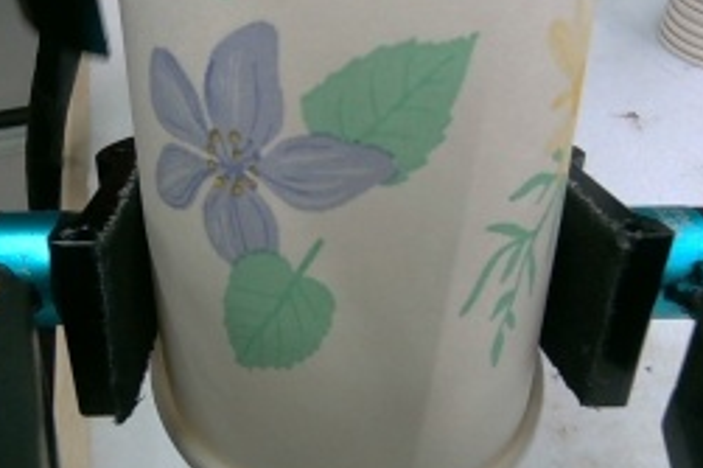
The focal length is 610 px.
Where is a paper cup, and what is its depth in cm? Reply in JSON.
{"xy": [357, 7], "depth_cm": 6.1}
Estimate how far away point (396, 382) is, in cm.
7.8
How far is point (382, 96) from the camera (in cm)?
6.4
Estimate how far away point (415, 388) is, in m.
0.079
